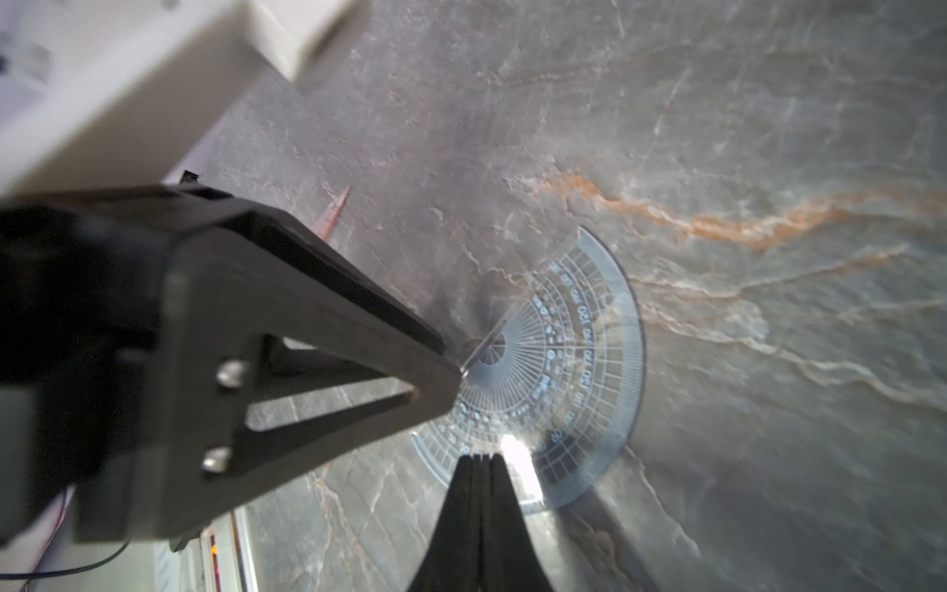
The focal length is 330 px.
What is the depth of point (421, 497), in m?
0.133
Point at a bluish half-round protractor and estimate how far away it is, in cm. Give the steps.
Position in the image: (578, 358)
Endpoints: (487, 335), (626, 442)
Size in the image = sqrt((626 - 487)**2 + (442 - 335)**2) = 175 px
True size ~ 5.7 cm
Distance = focal length * true size / size in the image = 330 * 5.7 / 175 = 10.7 cm
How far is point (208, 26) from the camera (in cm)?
6.3
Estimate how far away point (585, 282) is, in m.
0.113
